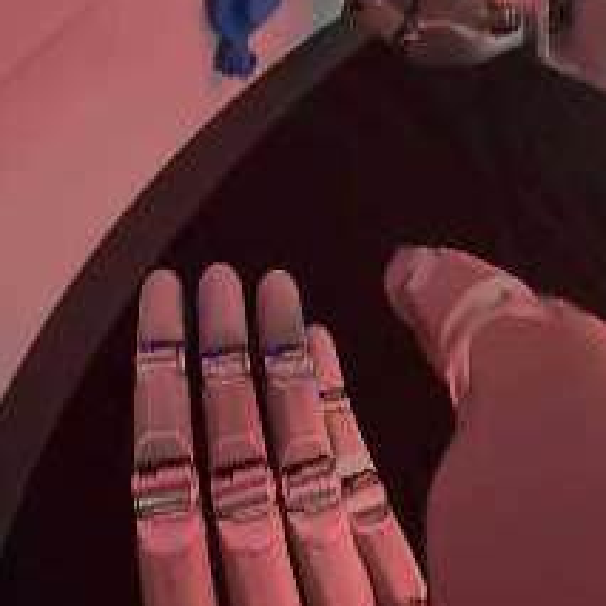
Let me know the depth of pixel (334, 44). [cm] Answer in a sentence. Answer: Seen from the camera, pixel (334, 44) lies at a depth of 38.7 cm.
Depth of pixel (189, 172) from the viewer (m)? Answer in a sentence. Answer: The z-distance from the camera to pixel (189, 172) is 0.292 m.
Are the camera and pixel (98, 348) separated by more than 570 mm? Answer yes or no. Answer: no
